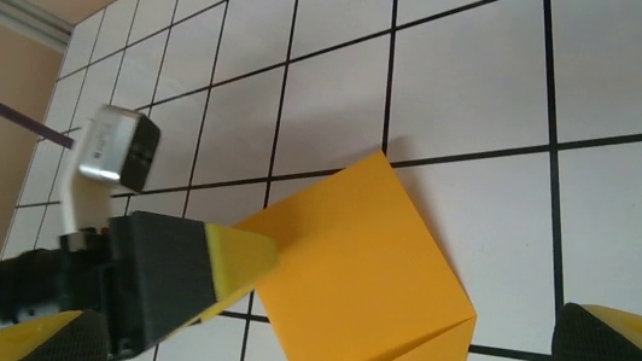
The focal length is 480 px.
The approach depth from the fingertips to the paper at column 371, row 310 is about 5.2 inches.
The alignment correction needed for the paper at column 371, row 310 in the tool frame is 1.1 inches right and 4.8 inches down.
